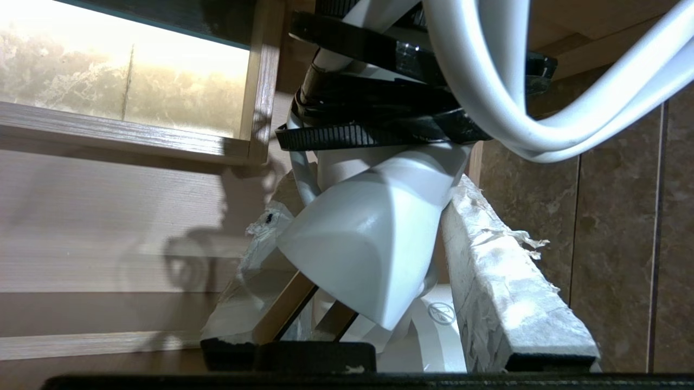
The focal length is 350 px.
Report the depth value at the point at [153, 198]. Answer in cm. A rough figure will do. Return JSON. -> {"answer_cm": 41}
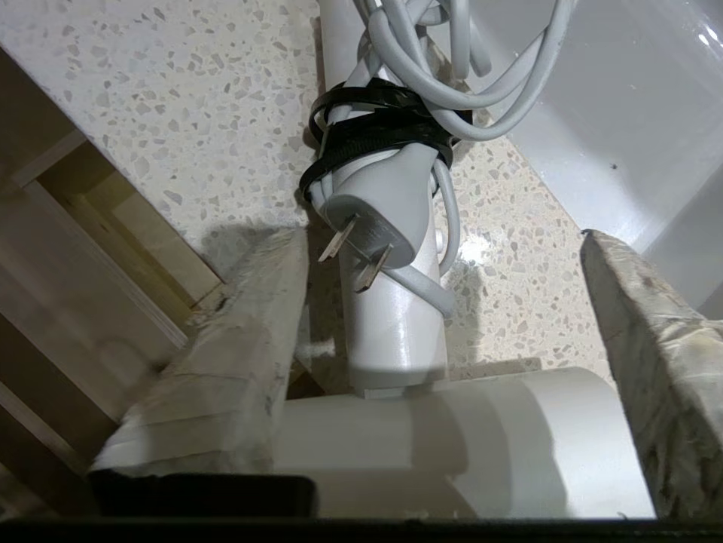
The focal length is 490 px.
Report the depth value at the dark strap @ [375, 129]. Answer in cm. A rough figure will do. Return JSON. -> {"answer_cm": 17}
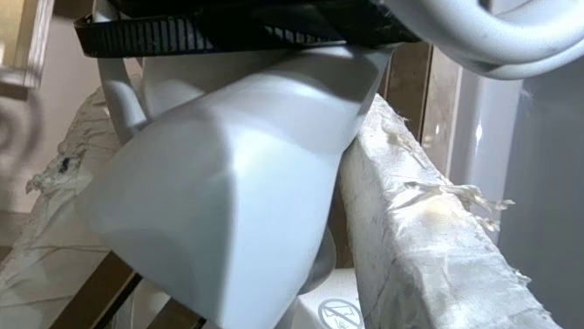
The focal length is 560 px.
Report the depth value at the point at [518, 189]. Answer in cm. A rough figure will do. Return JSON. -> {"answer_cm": 66}
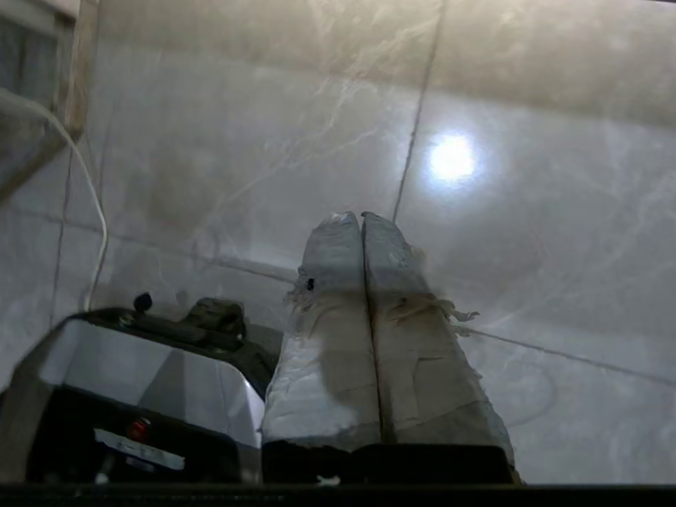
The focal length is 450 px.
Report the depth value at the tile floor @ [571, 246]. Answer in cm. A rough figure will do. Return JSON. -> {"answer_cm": 66}
